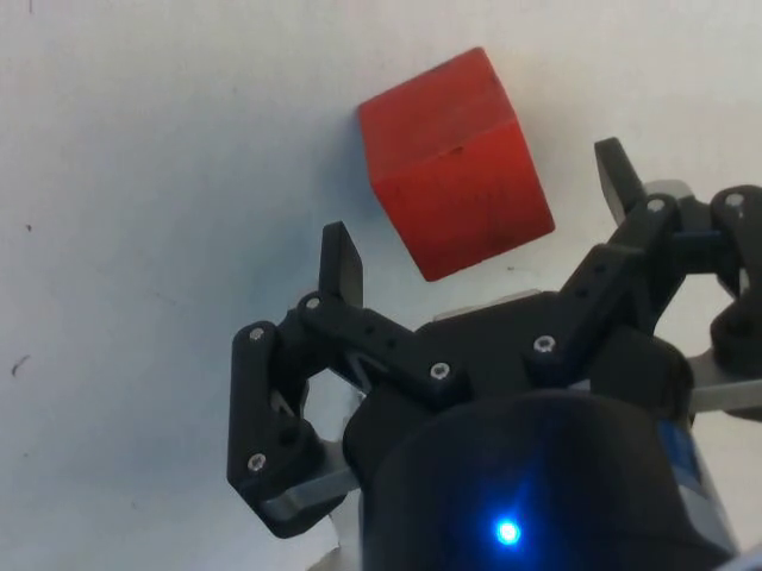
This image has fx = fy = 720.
To grasp the red cube at (x=454, y=177), what opening width is needed?
47 mm
how long is the red cube at (x=454, y=177)
67 mm
Quick one: depth of the red cube at (x=454, y=177)?
225 mm
